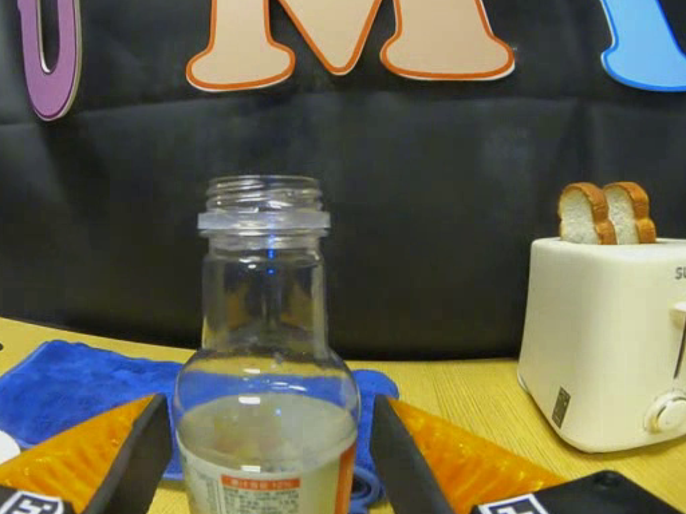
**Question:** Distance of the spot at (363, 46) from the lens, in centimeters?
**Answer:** ~41.8 cm

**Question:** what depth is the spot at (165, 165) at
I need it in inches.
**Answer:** ~18.5 in

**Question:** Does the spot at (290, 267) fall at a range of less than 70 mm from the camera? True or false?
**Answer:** false

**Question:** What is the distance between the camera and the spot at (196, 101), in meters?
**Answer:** ~0.450 m

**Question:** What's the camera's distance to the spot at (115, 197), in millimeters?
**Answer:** ~482 mm

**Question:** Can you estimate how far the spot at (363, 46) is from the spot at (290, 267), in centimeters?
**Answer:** ~39.3 cm

